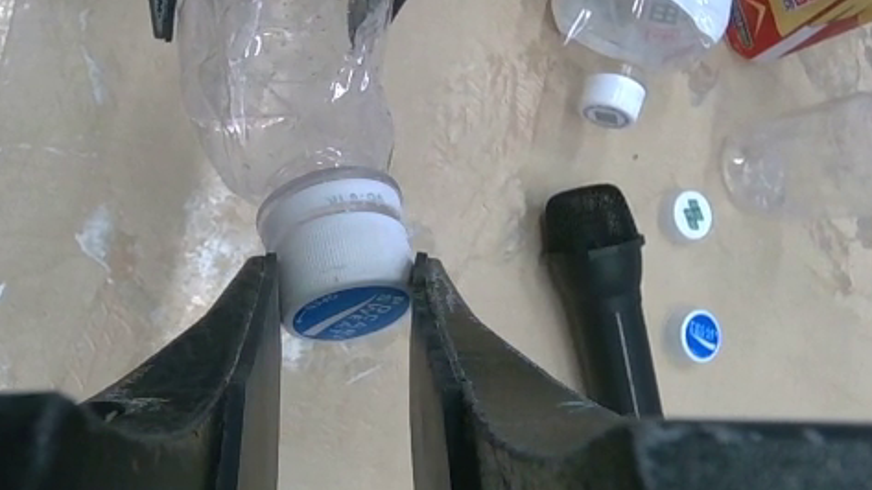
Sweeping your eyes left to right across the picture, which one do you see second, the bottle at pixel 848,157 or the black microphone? The bottle.
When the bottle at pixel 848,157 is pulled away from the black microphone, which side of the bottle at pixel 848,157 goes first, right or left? Right.
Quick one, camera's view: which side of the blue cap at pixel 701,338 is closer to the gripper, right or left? Left.
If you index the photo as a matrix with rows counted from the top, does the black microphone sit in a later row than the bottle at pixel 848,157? Yes.
